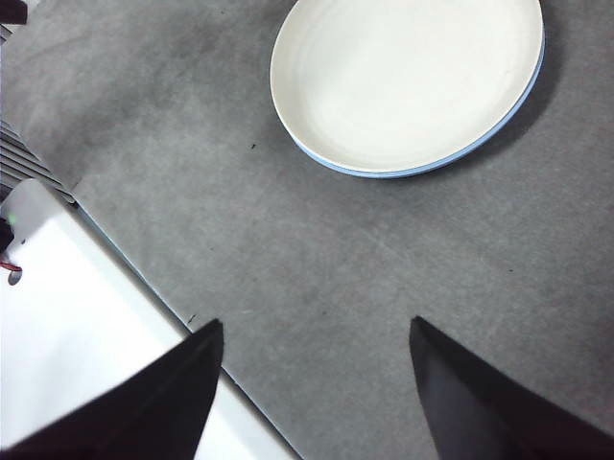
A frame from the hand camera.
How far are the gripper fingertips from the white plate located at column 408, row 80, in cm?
27.4
